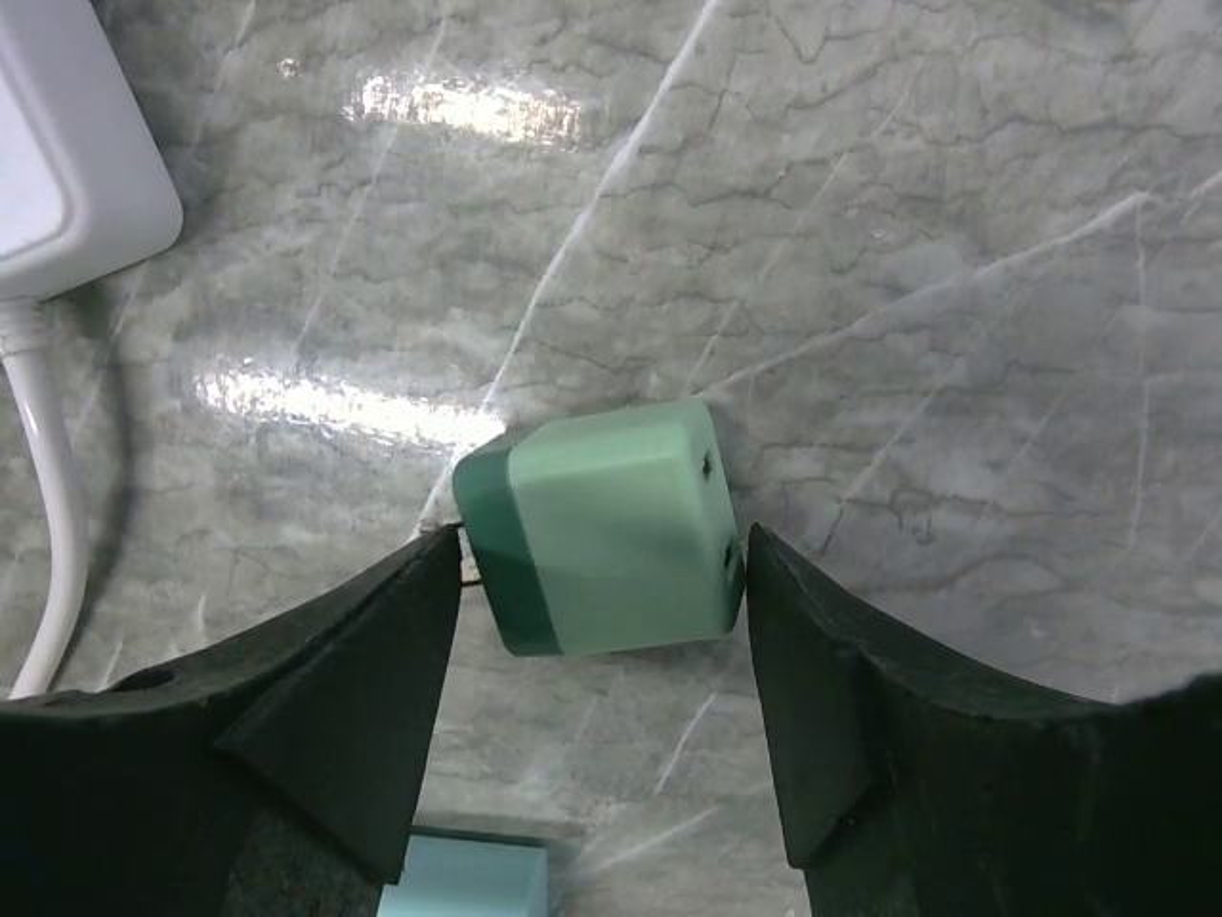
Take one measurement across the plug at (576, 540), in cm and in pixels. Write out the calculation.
True span ≈ 4.7 cm
Edge pixels: (477, 561), (731, 510)
Span in the image = sqrt((731 - 477)^2 + (561 - 510)^2) = 259 px
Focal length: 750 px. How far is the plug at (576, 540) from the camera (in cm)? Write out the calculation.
Distance from the camera = focal length * true span / span in the image = 750 * 4.7 / 259 = 13.6 cm
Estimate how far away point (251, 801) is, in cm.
7.0
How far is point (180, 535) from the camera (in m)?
0.171
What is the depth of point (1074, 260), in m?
0.138
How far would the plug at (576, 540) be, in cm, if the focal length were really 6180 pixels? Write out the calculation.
Distance from the camera = focal length * true span / span in the image = 6180 * 4.7 / 259 = 112.1 cm
